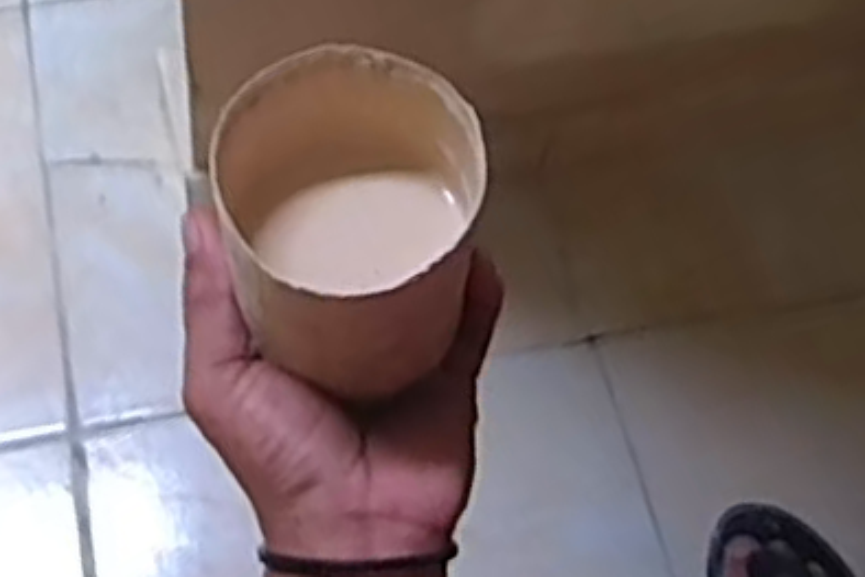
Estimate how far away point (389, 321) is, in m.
0.384
